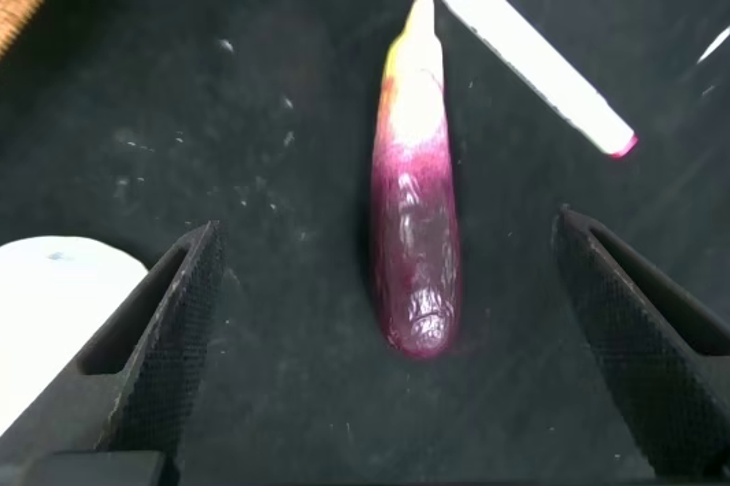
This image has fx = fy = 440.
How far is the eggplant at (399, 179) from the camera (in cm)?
19.6
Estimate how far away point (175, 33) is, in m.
0.19
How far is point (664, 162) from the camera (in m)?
0.25
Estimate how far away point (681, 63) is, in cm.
23.9
